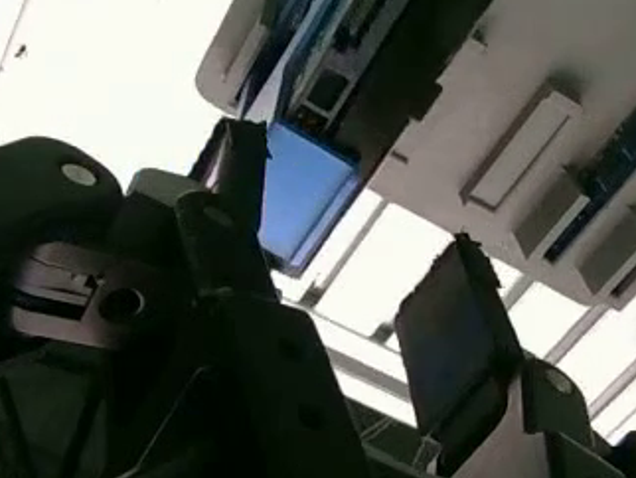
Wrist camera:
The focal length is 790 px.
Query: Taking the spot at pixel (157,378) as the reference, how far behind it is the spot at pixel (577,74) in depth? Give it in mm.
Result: 207
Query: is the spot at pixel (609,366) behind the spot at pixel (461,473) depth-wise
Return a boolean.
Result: true
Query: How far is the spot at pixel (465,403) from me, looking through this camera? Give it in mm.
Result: 123
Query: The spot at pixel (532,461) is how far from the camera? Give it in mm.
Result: 99
